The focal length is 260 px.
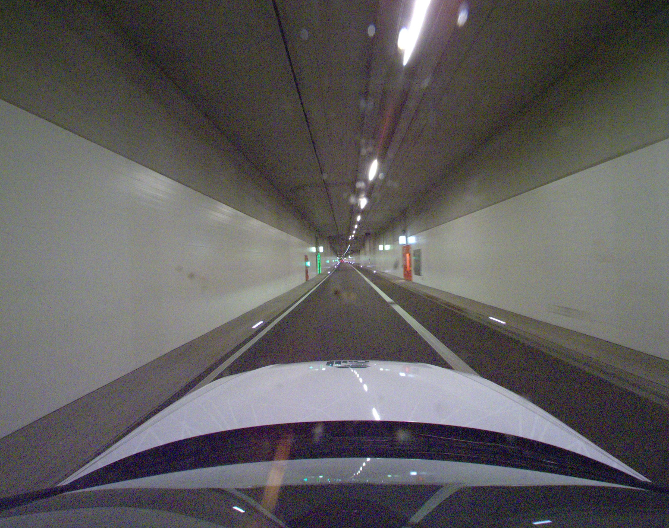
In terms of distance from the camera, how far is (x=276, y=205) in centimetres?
1223

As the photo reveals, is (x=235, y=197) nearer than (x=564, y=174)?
No

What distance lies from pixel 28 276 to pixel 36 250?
0.89 feet

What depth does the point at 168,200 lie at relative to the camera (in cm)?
473

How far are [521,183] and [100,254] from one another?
8.28 m

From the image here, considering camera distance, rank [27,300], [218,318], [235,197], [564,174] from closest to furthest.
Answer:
[27,300]
[564,174]
[218,318]
[235,197]

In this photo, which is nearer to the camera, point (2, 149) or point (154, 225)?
point (2, 149)

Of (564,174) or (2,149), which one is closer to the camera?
(2,149)

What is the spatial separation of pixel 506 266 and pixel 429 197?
23.3ft

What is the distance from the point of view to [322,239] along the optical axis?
1406 inches

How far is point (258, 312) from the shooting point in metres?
7.94

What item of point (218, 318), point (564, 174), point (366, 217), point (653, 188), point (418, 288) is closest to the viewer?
point (653, 188)

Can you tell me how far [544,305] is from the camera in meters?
5.75

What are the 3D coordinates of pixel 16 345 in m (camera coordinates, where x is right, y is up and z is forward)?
(-2.95, -0.75, 2.57)

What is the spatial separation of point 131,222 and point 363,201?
1287 centimetres

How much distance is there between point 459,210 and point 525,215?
367 cm

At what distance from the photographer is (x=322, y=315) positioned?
7.43 meters

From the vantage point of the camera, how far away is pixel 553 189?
530 cm

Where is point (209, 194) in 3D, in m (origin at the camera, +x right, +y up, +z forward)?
(-2.87, 1.59, 6.19)

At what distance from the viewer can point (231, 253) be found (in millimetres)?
7264

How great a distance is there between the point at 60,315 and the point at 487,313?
26.8 ft

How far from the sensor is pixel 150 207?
4.32m

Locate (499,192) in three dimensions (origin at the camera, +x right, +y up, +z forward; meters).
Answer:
(4.65, 1.99, 7.22)
